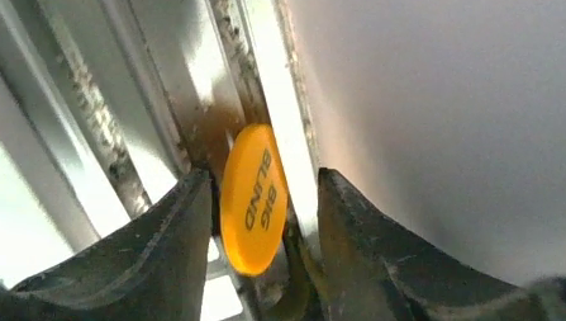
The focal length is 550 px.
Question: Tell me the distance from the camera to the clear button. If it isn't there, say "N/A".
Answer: N/A

